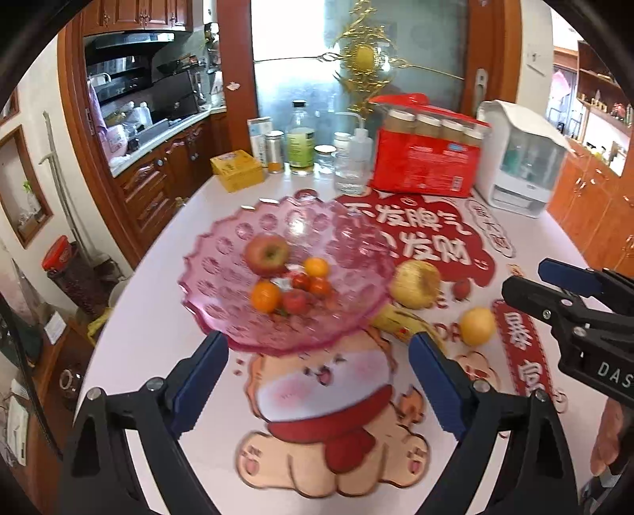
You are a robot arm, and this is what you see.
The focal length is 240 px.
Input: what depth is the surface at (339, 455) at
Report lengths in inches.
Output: 7.7
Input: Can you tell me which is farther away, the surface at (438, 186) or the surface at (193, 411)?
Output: surface at (438, 186)
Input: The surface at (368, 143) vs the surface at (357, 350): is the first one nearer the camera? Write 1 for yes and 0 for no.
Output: 0
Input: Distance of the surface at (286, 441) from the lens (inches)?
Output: 8.2
